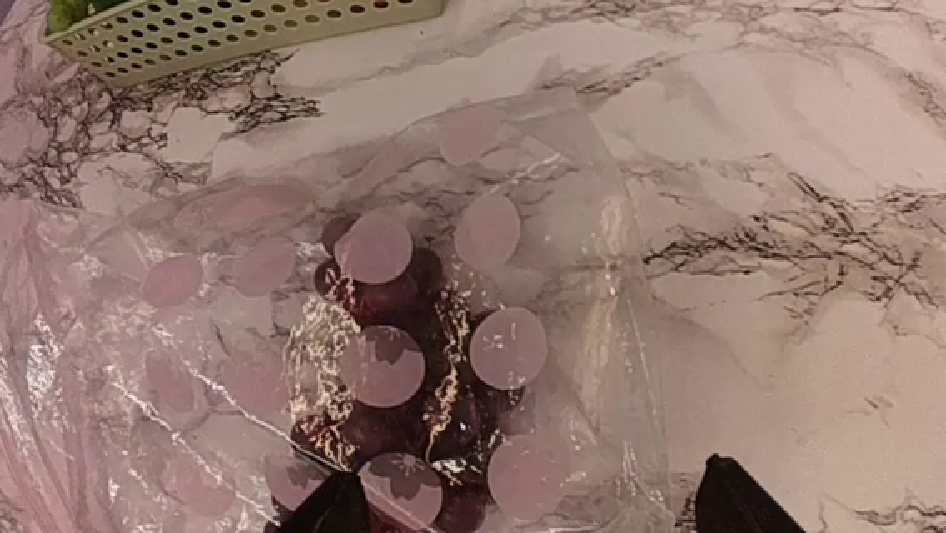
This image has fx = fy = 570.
Operator: Work out how far the gripper fingertips are from the bagged fake food located at <405, 312>. Measure in cm. Return JSON.
Robot: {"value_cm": 9.8}
